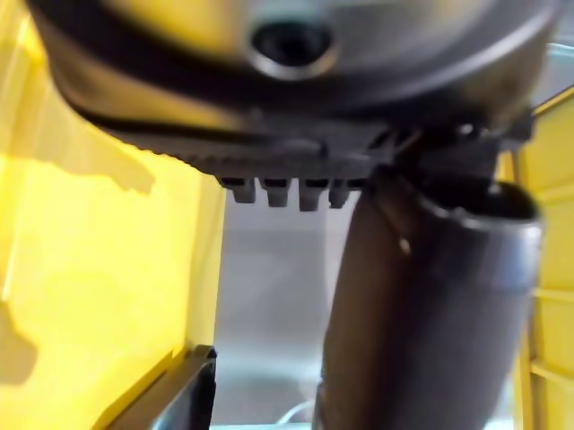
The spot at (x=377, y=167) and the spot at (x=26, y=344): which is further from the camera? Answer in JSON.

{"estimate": "spot at (x=26, y=344)"}

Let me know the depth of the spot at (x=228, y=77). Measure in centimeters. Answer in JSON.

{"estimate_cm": 4.6}

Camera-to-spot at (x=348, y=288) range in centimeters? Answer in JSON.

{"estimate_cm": 6.5}

